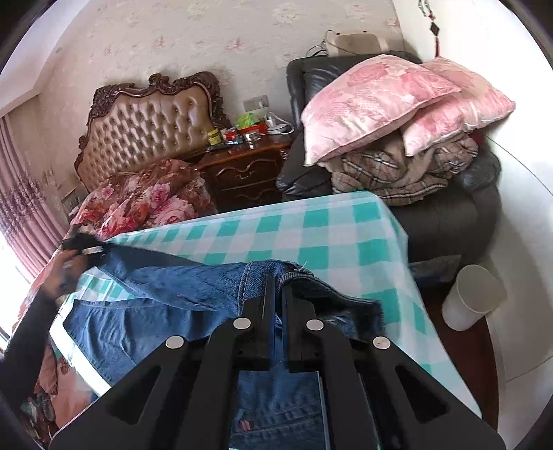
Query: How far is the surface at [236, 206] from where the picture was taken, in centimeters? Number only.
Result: 130.6
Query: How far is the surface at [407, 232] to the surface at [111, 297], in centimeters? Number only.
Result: 97.2
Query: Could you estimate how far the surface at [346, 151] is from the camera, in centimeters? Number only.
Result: 61.7
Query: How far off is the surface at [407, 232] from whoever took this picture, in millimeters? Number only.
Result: 613
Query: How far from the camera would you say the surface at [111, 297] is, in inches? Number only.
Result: 19.1
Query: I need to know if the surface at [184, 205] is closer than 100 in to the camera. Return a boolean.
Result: True
